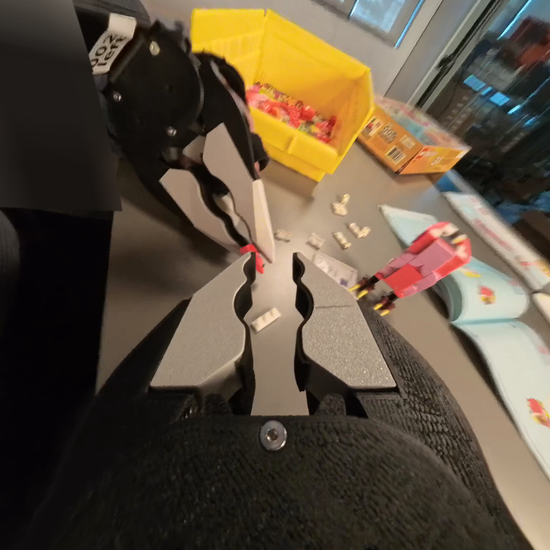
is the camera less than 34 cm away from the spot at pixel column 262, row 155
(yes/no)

Yes.

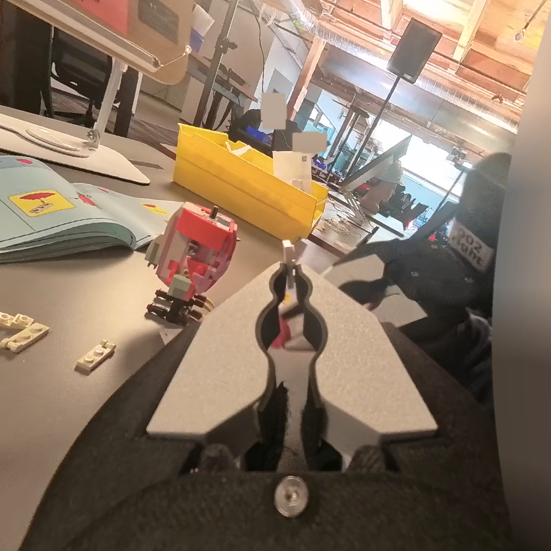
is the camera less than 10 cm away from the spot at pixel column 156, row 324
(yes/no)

No.

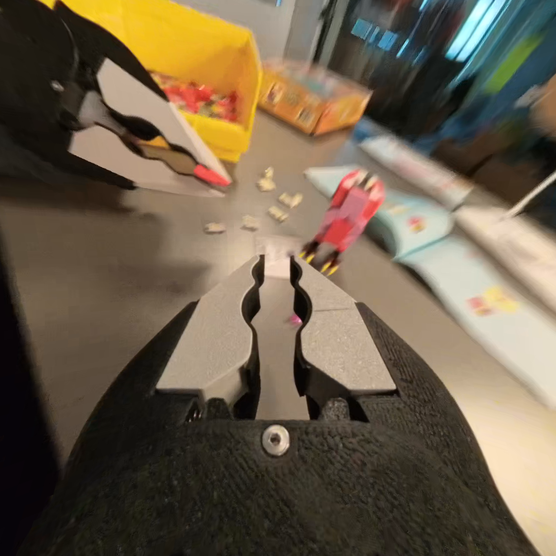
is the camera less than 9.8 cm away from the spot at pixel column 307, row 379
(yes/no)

Yes.

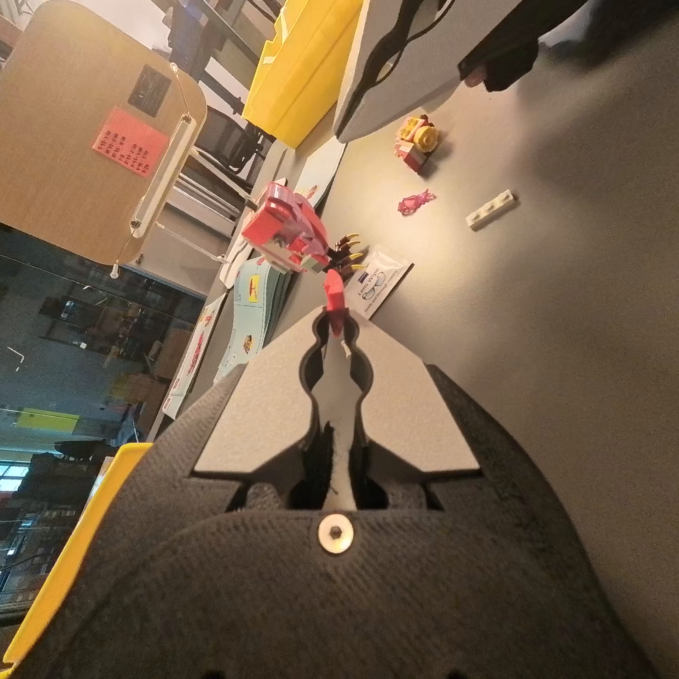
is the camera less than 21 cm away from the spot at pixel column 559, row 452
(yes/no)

Yes.

